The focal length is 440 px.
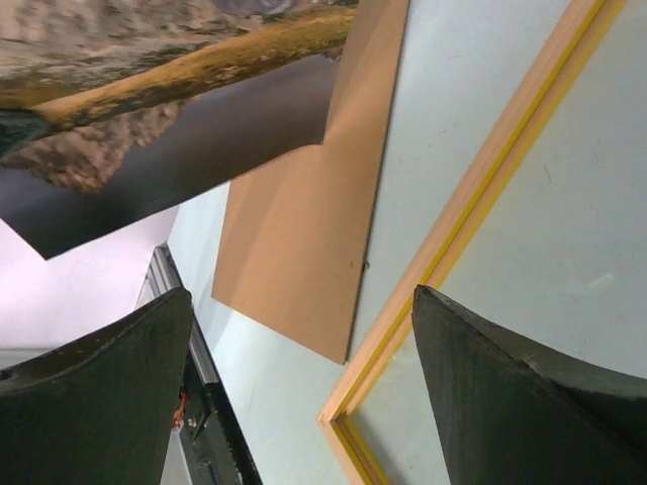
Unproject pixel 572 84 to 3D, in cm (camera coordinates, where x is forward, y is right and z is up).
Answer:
(28.0, 15.7, 10.0)

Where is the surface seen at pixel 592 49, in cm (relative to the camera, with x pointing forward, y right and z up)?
(27.4, 16.6, 11.9)

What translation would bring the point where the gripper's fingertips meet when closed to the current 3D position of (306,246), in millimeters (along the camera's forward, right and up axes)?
(325, -11, 14)

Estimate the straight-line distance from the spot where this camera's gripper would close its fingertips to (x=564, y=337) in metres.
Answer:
0.194

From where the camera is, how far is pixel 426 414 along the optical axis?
1.090 feet

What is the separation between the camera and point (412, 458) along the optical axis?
33.4cm

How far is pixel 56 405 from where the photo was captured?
6.6 cm

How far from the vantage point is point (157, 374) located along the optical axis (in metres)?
0.112

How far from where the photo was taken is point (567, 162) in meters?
0.277

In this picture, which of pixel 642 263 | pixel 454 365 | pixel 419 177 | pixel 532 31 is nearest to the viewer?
pixel 454 365

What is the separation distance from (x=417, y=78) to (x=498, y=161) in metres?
0.125

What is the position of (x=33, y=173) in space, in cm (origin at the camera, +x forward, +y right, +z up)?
(30.3, -21.0, 5.0)

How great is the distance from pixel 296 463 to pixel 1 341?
0.729m

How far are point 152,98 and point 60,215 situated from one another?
12.6 centimetres

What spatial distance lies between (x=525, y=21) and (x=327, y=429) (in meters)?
0.362

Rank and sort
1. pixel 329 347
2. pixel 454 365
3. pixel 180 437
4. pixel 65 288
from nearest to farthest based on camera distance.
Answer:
pixel 454 365 → pixel 329 347 → pixel 180 437 → pixel 65 288

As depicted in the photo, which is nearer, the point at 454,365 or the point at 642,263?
the point at 454,365

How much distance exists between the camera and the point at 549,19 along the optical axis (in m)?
0.300

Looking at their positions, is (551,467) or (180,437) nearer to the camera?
(551,467)

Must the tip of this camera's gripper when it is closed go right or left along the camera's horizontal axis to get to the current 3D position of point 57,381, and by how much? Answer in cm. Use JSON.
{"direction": "left", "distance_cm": 3.6}

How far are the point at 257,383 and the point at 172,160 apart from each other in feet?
0.960

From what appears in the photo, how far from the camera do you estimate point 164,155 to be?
0.353m

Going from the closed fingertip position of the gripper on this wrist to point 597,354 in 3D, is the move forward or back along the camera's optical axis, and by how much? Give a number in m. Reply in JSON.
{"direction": "forward", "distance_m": 0.101}

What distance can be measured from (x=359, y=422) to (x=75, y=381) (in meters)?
0.347

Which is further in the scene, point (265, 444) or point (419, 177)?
point (265, 444)

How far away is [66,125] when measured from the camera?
28.3 centimetres

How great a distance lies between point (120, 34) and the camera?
236mm
